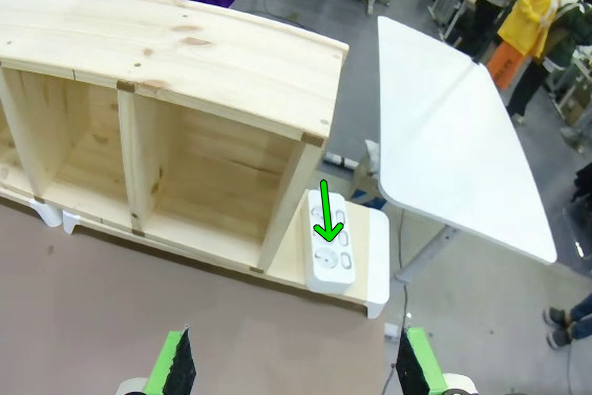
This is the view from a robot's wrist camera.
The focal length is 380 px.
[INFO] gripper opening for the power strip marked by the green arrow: 75 mm
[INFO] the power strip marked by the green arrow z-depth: 598 mm
